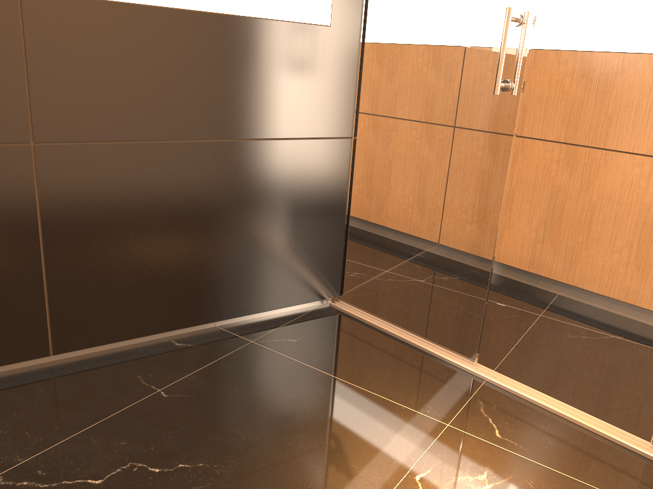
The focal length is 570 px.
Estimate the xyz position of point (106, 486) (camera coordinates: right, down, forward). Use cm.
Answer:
(-68, 75, 174)

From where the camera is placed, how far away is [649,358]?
9.22 ft

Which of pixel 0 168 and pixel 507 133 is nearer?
pixel 0 168

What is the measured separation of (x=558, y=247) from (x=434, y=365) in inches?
53.7

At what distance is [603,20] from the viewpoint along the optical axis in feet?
10.1

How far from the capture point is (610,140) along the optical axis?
3.14 metres

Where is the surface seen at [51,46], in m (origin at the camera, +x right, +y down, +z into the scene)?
(-0.98, -0.71, 2.02)

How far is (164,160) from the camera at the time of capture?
2.37 metres

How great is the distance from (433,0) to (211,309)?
171cm

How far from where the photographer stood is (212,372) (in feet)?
7.91

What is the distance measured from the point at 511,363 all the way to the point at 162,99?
1955 millimetres

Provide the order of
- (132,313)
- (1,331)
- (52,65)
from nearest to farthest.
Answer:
(52,65) → (1,331) → (132,313)

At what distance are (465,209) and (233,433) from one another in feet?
4.37

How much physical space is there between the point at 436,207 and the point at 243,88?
1.01 metres

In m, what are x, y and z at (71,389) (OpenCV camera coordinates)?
(-1.00, 0.57, 2.22)

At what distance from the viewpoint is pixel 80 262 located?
2299 millimetres

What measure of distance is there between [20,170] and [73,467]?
1.07 metres

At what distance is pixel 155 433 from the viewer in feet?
6.57

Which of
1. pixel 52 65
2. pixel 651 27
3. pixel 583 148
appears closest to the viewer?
pixel 52 65

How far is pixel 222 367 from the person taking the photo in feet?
8.06

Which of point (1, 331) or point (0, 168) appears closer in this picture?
point (0, 168)

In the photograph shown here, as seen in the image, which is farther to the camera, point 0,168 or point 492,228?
point 492,228

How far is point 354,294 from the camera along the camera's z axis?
305cm
